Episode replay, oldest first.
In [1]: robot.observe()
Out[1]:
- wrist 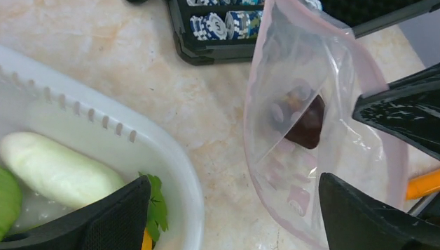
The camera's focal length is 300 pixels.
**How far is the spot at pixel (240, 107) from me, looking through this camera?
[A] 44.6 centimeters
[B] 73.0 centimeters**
[A] 44.6 centimeters

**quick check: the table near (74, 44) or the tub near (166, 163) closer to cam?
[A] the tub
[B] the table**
[A] the tub

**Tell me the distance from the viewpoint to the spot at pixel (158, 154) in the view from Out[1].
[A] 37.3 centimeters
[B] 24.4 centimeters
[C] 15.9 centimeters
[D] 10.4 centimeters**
[B] 24.4 centimeters

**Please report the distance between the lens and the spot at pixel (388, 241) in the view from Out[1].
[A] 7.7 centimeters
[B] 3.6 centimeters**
[A] 7.7 centimeters

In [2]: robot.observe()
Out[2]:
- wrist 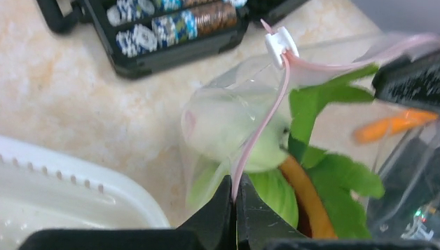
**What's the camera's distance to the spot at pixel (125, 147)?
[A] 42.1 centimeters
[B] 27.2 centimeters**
[A] 42.1 centimeters

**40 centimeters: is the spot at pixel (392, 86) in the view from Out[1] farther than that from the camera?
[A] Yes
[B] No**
[B] No

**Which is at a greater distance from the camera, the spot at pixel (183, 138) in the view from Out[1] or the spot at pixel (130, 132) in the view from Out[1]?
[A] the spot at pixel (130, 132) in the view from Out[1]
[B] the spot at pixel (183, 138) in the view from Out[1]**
[B] the spot at pixel (183, 138) in the view from Out[1]

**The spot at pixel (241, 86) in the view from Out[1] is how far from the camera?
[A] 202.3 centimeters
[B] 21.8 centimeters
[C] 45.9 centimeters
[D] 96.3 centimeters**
[C] 45.9 centimeters

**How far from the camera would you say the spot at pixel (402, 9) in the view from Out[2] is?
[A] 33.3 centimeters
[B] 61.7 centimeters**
[B] 61.7 centimeters

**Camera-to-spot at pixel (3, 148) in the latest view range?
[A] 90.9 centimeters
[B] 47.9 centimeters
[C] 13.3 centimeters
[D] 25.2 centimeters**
[D] 25.2 centimeters

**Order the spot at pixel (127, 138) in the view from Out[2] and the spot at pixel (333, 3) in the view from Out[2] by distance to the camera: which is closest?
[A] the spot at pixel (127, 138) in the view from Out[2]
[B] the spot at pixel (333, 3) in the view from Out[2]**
[A] the spot at pixel (127, 138) in the view from Out[2]

